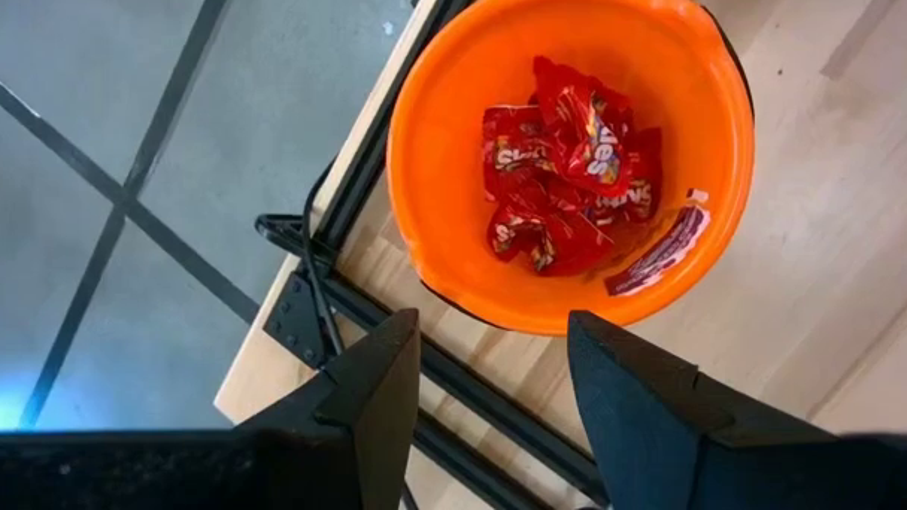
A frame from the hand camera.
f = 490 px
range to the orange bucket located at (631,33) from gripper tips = 18.9cm
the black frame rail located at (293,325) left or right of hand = Left
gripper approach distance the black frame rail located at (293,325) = 26.1cm
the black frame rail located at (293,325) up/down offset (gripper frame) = Down: 14.5cm
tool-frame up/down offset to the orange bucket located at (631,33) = Up: 7.3cm
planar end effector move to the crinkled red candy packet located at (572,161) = Right: 5.6cm, then up: 0.8cm
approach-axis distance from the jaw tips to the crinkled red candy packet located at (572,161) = 17.2cm
